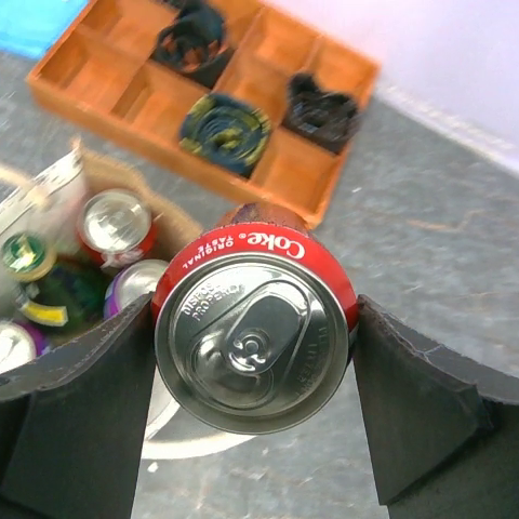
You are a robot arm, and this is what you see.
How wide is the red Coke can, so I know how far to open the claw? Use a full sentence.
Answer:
The true width of the red Coke can is 61 mm.
